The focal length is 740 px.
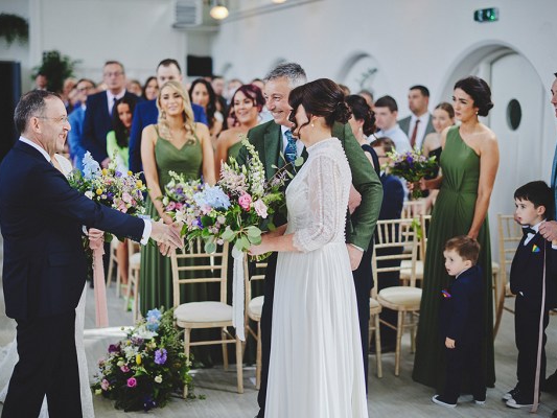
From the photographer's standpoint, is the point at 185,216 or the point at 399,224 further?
the point at 399,224

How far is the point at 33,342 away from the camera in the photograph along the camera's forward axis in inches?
136

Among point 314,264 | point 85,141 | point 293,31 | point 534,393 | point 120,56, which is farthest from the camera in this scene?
point 120,56

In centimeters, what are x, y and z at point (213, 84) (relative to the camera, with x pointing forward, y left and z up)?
(1244, 108, 209)

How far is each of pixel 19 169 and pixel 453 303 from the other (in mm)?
2760

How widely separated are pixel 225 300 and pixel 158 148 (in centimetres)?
119

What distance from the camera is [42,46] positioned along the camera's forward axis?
16218 mm

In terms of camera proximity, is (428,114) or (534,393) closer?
(534,393)

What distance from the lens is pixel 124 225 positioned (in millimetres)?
3560

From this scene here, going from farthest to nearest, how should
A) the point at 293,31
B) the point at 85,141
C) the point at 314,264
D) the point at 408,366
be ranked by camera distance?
the point at 293,31 → the point at 85,141 → the point at 408,366 → the point at 314,264

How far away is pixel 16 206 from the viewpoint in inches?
132

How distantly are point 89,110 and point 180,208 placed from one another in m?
4.66

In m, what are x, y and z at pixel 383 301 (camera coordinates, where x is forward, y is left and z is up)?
(5.42, -0.76, -0.67)

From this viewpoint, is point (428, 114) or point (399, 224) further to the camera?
point (428, 114)

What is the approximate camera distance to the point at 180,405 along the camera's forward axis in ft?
15.5

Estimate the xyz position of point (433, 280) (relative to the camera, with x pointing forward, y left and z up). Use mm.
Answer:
(5144, -1068, -494)

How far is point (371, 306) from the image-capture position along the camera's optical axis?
5.24 meters

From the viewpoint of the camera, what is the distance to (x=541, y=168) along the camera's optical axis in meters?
7.40

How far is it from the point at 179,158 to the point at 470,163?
2.03m

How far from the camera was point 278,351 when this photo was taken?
11.4 feet

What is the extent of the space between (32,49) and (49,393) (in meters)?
14.3

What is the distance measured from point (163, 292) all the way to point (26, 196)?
2.27 metres

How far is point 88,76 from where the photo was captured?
1660cm
